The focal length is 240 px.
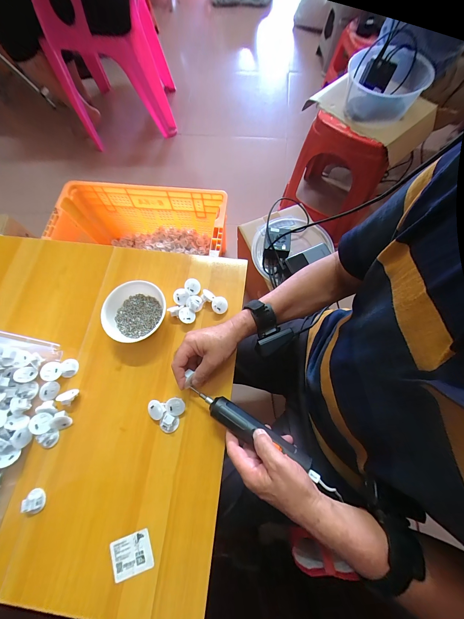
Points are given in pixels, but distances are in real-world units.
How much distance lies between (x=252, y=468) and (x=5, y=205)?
1.531 meters

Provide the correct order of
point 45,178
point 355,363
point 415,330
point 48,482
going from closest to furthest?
1. point 415,330
2. point 355,363
3. point 48,482
4. point 45,178

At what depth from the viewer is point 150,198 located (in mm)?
857

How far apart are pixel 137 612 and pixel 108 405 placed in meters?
0.283

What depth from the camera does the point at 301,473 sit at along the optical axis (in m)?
0.302

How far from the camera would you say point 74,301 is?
0.521 meters

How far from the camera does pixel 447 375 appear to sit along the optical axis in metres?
0.204

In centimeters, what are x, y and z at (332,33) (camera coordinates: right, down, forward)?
(59.8, -164.7, 145.2)

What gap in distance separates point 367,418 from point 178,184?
1.405 m

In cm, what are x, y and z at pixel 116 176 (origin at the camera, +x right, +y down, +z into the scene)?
(-56.8, -65.6, 119.8)

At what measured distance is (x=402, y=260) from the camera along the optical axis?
260mm

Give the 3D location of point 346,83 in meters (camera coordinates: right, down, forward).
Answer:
(0.339, -0.671, 0.721)

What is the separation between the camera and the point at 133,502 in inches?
15.34

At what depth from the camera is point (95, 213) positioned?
3.026ft

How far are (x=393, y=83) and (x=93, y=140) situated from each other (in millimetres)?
1293

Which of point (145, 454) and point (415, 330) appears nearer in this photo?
point (415, 330)

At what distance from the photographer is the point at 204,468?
15.94 inches

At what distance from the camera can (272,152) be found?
1.204 m

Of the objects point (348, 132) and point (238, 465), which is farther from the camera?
point (348, 132)

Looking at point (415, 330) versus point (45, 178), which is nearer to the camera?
point (415, 330)

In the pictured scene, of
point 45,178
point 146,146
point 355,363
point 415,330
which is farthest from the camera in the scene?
point 146,146

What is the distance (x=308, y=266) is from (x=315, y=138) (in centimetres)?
57.6

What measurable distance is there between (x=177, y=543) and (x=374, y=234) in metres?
0.527
